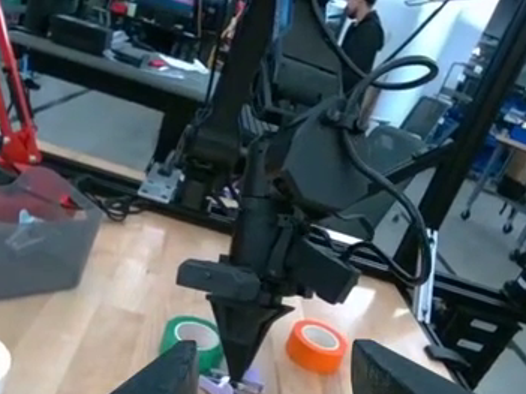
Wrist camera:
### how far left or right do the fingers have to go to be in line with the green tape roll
Left 4.8 centimetres

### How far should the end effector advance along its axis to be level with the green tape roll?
31.9 centimetres

